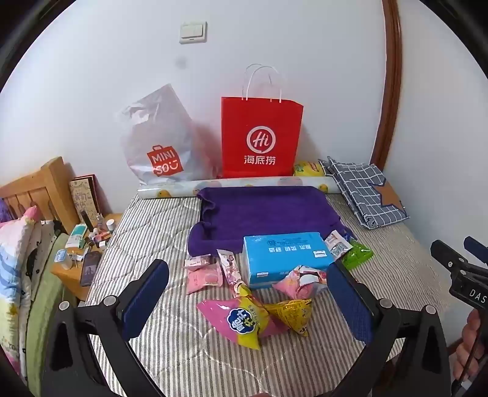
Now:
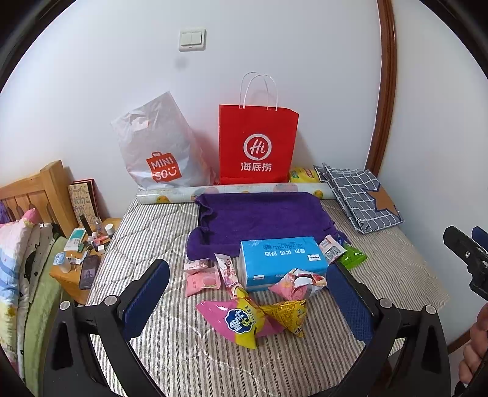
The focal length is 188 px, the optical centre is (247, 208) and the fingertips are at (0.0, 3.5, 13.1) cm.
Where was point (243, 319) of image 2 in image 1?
[246, 319]
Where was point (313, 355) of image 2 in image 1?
[317, 355]
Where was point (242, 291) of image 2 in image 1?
[245, 288]
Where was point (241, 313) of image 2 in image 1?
[244, 313]
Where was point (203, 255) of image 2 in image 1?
[205, 251]
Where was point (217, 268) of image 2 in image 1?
[219, 265]
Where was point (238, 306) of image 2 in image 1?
[241, 305]
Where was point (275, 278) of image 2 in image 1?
[279, 275]
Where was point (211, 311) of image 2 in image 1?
[213, 311]
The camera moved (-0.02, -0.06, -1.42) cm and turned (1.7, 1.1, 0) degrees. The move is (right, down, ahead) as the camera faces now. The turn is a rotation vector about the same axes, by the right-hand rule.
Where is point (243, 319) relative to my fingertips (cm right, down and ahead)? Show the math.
Same point in image 1: (246, 319)
Lens distortion: too large to triangulate
Depth by eye ≈ 22.5 cm
Right of the camera ≈ -0.6 cm
Down from the camera ≈ 15.2 cm
From the fingertips = (right, down, depth) - fingertips = (-0.6, 15.2, 22.5) - (0.0, 3.5, 13.1) = (-0.6, 11.7, 9.4) cm
Between the fingers? no
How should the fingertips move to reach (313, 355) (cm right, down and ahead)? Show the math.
Same point in image 1: (317, 355)
Lens distortion: too large to triangulate
Depth by eye ≈ 21.9 cm
Right of the camera ≈ 10.5 cm
Down from the camera ≈ 23.6 cm
From the fingertips = (right, down, depth) - fingertips = (10.5, 23.6, 21.9) - (0.0, 3.5, 13.1) = (10.5, 20.1, 8.8) cm
Between the fingers? no
